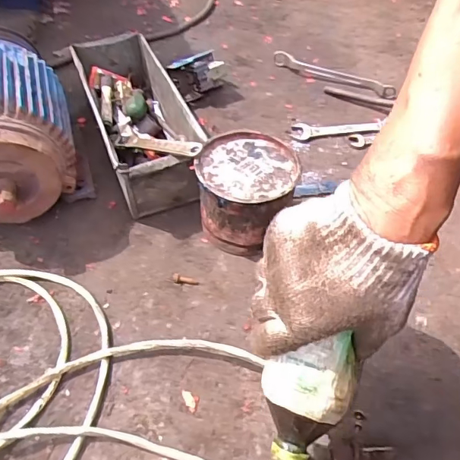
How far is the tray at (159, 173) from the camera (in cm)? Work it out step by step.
Opposite edges: (115, 36), (179, 206)
True size parallel to the image plane ≈ 27.0 cm
Size in pixels = √((179 - 115)² + (206 - 36)²) = 182 px
Focal length ≈ 460 px
Depth = focal length × true size / size in pixels = 460 × 27.0 / 182 = 68.2 cm
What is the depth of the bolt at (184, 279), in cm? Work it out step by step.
Opposite edges: (172, 276), (199, 284)
True size parallel to the image plane ≈ 3.4 cm
Size in pixels = √((199 - 172)² + (284 - 276)²) = 28 px
Depth = focal length × true size / size in pixels = 460 × 3.4 / 28 = 55.9 cm
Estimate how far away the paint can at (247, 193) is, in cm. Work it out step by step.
Opposite edges: (247, 129), (247, 256)
True size parallel to the image plane ≈ 16.0 cm
Size in pixels = 256 - 129 = 127 px
Depth = focal length × true size / size in pixels = 460 × 16.0 / 127 = 58.0 cm
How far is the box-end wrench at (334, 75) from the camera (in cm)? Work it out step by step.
Opposite edges: (273, 57), (396, 95)
True size parallel to the image plane ≈ 22.9 cm
Size in pixels = √((396 - 273)² + (95 - 57)²) = 129 px
Depth = focal length × true size / size in pixels = 460 × 22.9 / 129 = 81.7 cm
